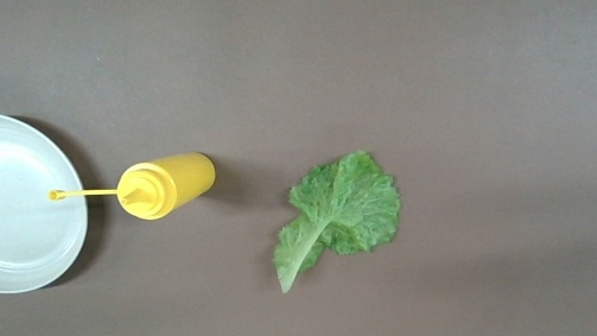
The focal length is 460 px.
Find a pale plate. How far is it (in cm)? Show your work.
Location: (24, 236)
Endpoints: (26, 125), (26, 291)
Span in the image = 291 - 125 = 166 px
Physical span ~ 18.7 cm
Depth = focal length * physical span / span in the image = 460 * 18.7 / 166 = 51.8 cm
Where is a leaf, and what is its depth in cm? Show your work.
Location: (345, 200)
Endpoints: (279, 240), (392, 184)
Span in the image = sqrt((392 - 279)**2 + (240 - 184)**2) = 126 px
Physical span ~ 14.0 cm
Depth = focal length * physical span / span in the image = 460 * 14.0 / 126 = 51.1 cm
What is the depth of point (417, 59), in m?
0.494
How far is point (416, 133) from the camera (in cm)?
51.0
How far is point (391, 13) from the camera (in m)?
0.485
